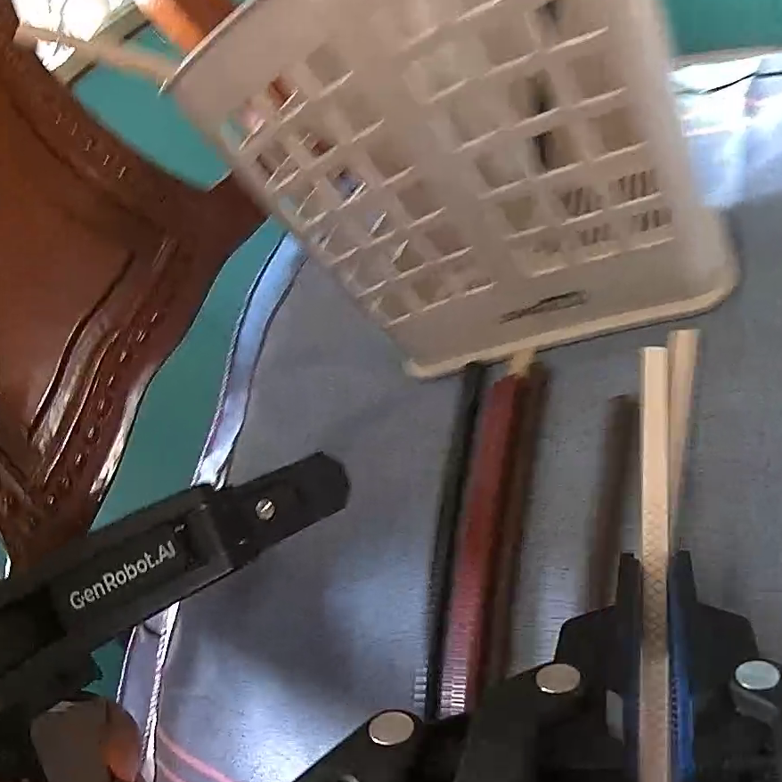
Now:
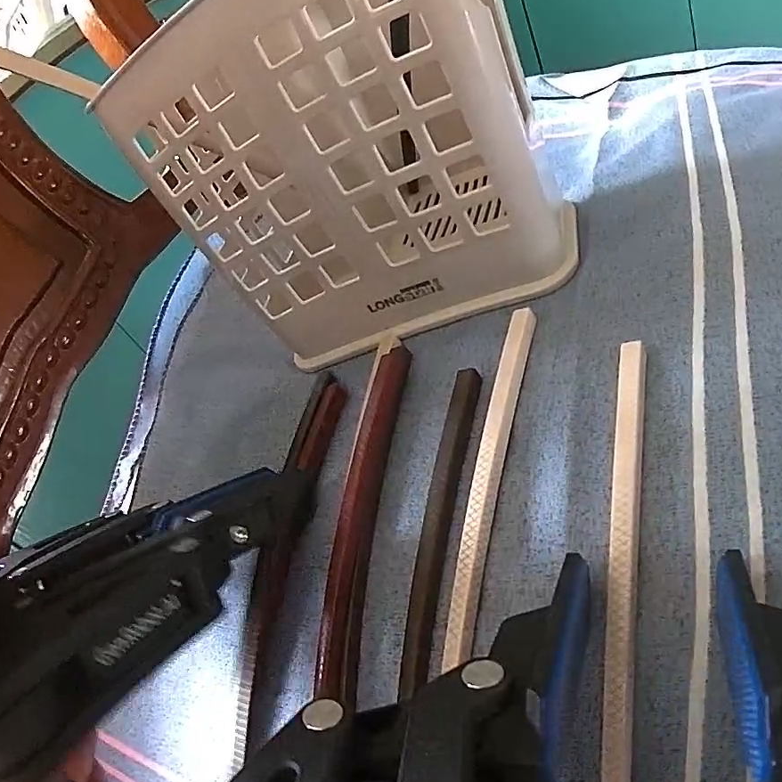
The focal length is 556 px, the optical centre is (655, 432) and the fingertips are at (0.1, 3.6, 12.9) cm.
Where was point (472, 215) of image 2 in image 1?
[632, 225]
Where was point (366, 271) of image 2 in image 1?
[503, 278]
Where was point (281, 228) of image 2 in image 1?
[405, 227]
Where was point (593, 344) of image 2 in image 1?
[758, 373]
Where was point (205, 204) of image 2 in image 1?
[313, 197]
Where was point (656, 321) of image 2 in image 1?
out of view
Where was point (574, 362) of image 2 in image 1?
[737, 392]
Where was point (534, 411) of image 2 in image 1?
[694, 443]
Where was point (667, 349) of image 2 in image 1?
out of view
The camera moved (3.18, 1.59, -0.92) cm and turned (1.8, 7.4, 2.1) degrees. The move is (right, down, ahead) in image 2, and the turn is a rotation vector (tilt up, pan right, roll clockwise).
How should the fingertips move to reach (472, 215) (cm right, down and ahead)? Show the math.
Match in image 1: (632, 225)
Lens distortion: too large to triangulate
Depth: about 17.3 cm
Right of the camera: about -6.3 cm
Down from the camera: about -7.4 cm
From the fingertips = (right, down, depth) - fingertips = (-6.3, -7.4, 17.3) - (0.1, 3.6, 12.9) = (-6.4, -11.0, 4.4) cm
Would closing now pinch that exact spot? no
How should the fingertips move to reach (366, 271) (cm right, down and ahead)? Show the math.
Match in image 1: (503, 278)
Lens distortion: too large to triangulate
Depth: about 18.1 cm
Right of the camera: about -10.8 cm
Down from the camera: about -6.0 cm
From the fingertips = (right, down, depth) - fingertips = (-10.8, -6.0, 18.1) - (0.1, 3.6, 12.9) = (-10.9, -9.6, 5.2) cm
Would closing now pinch that exact spot? no
